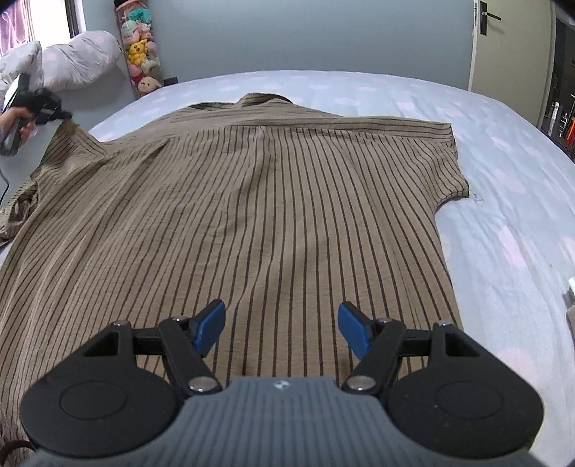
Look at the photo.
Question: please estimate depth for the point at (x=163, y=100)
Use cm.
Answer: roughly 80.0cm

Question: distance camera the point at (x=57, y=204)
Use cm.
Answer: roughly 35.9cm

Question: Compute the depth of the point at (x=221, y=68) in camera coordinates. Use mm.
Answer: roughly 1556mm

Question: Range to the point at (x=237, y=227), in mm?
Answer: roughly 301mm

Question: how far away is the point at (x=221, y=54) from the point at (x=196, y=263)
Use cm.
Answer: roughly 179.8cm

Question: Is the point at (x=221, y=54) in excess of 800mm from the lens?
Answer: yes

